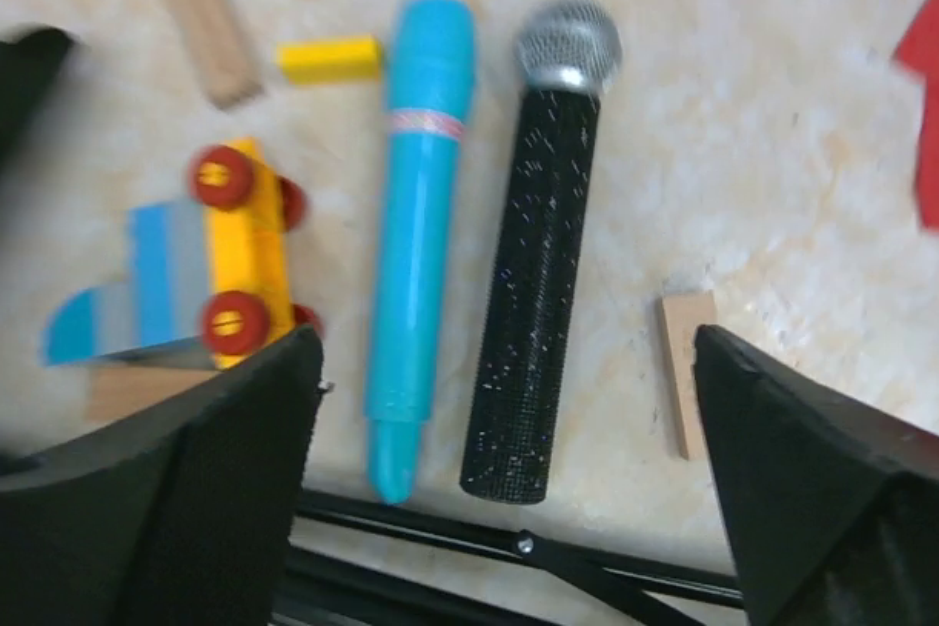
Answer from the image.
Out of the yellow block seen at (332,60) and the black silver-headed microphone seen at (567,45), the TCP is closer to the black silver-headed microphone.
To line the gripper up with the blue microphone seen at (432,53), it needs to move 0.036 metres to the left.
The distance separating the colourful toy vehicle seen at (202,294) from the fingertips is 0.191 metres.
